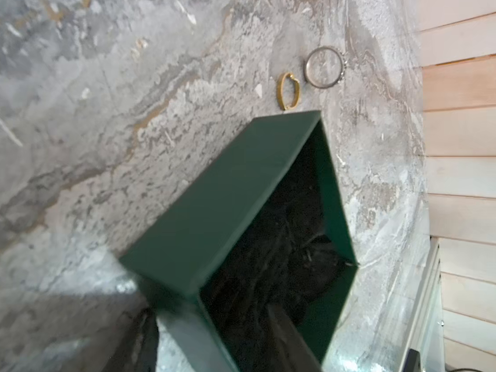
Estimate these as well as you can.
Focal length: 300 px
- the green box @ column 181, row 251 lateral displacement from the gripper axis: Left 8 millimetres.
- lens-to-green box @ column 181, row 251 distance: 80 millimetres.
